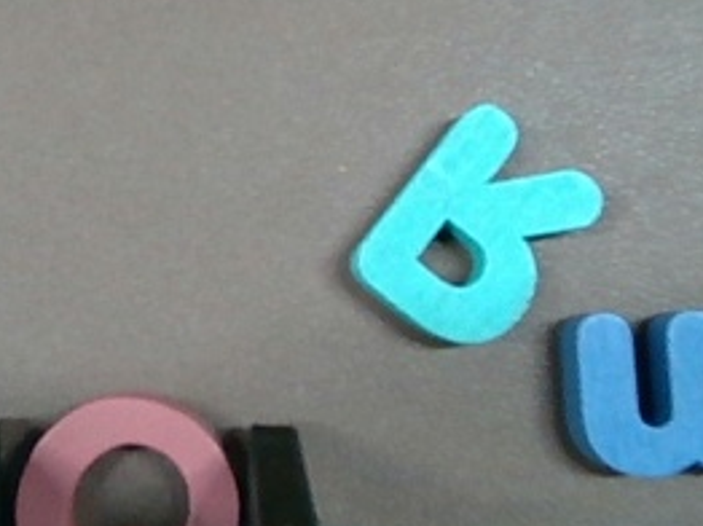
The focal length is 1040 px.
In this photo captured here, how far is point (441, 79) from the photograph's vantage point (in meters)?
0.17

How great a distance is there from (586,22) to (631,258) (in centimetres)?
3.9

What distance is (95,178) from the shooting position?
0.529 ft

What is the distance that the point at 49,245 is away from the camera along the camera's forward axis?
160mm

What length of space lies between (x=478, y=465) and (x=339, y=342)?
0.03 m

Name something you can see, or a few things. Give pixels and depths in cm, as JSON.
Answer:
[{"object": "teal letter", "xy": [468, 234], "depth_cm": 16.3}]

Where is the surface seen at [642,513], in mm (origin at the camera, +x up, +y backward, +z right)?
(-37, -172, 43)

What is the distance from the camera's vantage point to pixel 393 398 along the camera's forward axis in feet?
0.55

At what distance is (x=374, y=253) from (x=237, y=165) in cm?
2.6

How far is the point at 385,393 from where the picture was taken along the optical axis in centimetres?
16.7

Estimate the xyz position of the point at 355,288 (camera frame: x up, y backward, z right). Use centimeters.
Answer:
(-0.4, -16.7, 0.0)

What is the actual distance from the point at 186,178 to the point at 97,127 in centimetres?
1.6

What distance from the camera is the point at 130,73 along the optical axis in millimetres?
163

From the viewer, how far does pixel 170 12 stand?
164 millimetres

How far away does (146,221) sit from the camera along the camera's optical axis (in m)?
0.16
